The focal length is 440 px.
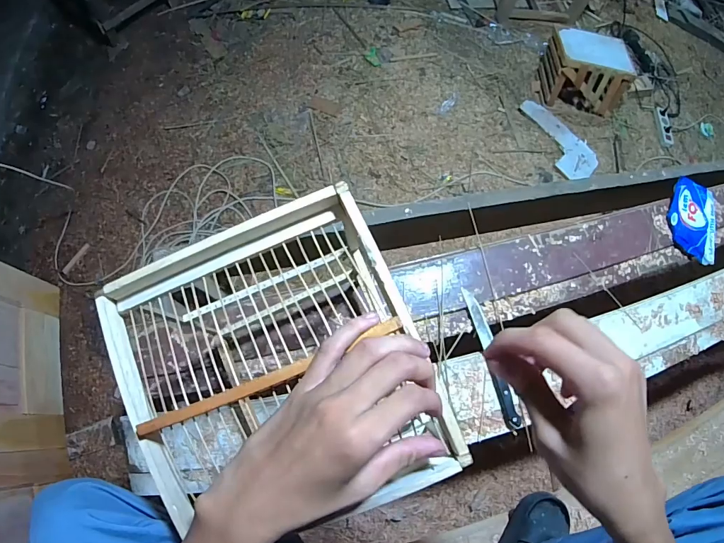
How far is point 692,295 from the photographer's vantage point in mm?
664

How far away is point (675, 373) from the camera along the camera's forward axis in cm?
96.4

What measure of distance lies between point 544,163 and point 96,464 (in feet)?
5.73

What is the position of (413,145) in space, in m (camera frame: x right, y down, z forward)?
(0.168, -0.408, 1.366)

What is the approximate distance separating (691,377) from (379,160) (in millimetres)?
1180

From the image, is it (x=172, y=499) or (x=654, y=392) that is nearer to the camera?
(x=172, y=499)

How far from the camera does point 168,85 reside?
1454 millimetres

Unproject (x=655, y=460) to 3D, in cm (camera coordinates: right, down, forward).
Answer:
(52.0, 33.7, 58.6)

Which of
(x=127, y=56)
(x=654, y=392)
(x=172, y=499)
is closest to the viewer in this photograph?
(x=172, y=499)

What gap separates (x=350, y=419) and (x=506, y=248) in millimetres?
520

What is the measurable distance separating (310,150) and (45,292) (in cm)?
100.0

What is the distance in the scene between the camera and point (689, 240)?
66.4 centimetres

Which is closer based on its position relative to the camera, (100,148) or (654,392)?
(654,392)

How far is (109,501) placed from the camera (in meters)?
0.29

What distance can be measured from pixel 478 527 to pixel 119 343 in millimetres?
578

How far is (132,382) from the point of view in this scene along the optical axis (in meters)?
0.29

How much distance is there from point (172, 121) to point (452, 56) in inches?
42.10

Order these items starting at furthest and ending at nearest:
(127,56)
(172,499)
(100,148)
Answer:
(127,56), (100,148), (172,499)

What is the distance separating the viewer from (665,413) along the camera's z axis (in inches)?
36.95

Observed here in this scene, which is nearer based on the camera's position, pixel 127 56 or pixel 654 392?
pixel 654 392

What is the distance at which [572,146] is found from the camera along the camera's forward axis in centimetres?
132.6

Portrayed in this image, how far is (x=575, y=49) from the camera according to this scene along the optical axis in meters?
1.17

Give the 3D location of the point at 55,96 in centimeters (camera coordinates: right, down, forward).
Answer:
(-139.7, -79.0, 150.4)
